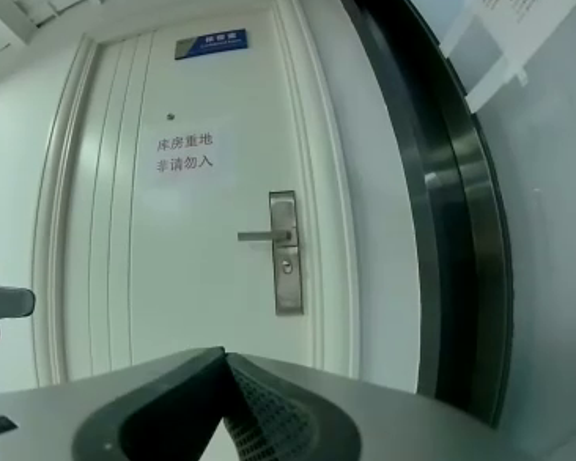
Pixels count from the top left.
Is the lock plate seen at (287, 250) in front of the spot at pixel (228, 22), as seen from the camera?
yes
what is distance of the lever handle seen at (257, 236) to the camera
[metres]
Approximately 0.592 metres.
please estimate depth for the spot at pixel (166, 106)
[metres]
About 0.701 metres from the camera.
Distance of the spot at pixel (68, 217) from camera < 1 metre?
yes
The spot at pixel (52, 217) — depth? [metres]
It's roughly 0.556 metres from the lens.
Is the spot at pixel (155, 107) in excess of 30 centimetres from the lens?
yes
